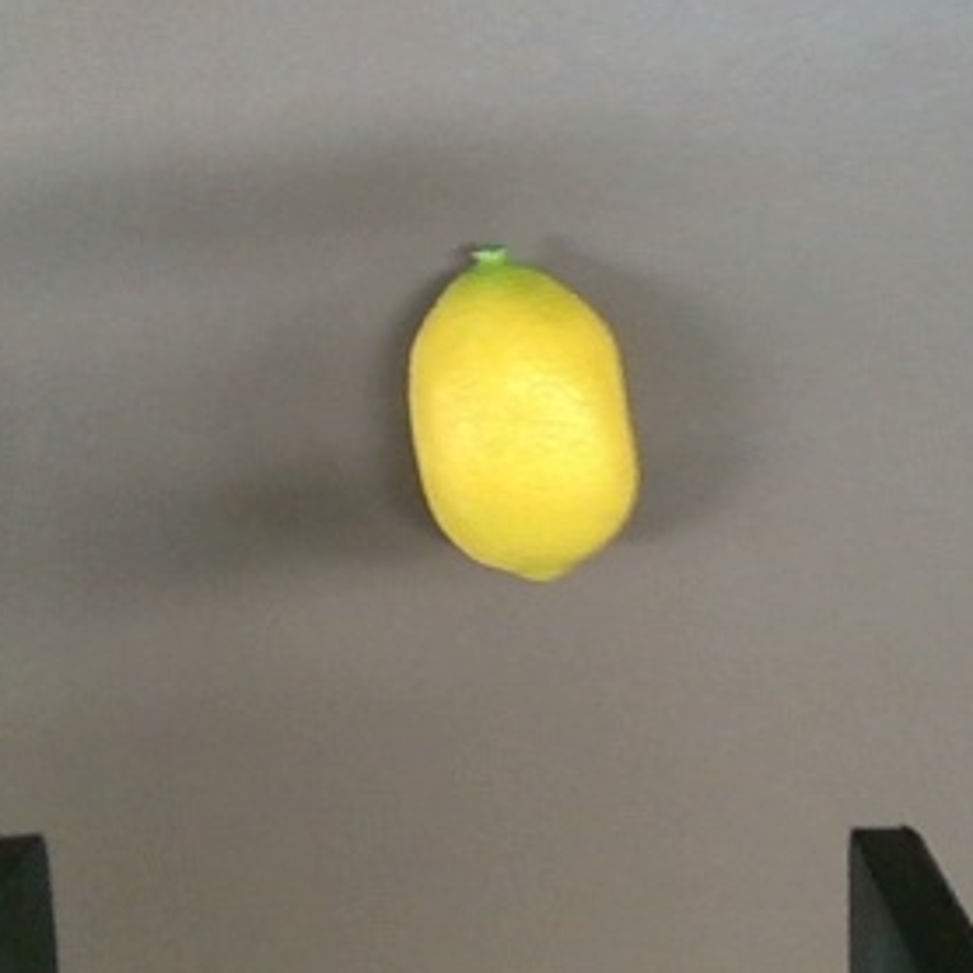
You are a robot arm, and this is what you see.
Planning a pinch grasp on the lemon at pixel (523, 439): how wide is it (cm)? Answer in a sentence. The lemon at pixel (523, 439) is approximately 5.6 cm in width.
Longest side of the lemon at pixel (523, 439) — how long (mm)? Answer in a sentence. End to end, the lemon at pixel (523, 439) spans about 91 mm.
